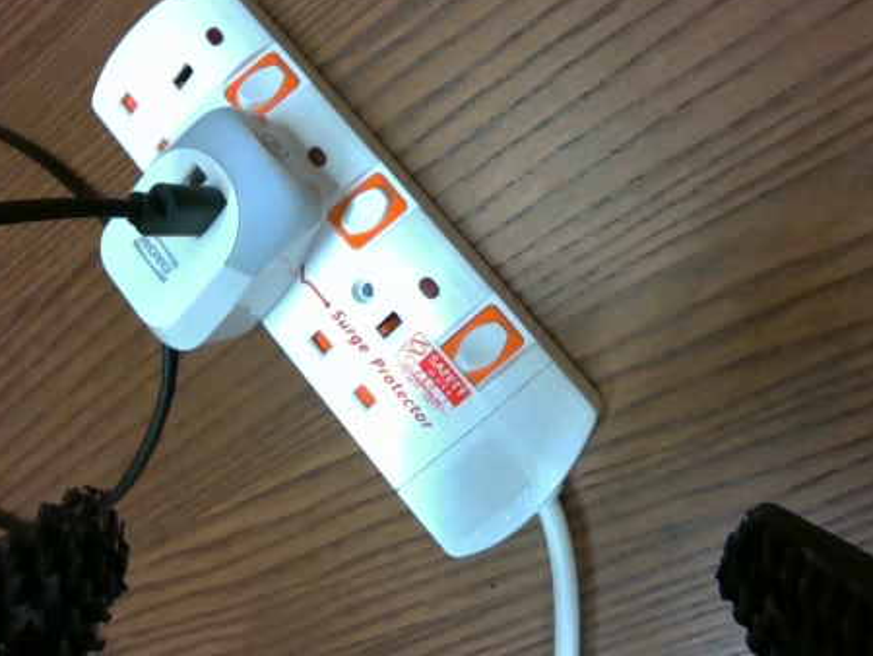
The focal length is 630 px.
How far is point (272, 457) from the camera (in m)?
0.242
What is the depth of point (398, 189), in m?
0.194
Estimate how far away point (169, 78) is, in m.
0.210
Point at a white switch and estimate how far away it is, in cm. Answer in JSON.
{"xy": [485, 342], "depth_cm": 18.7}
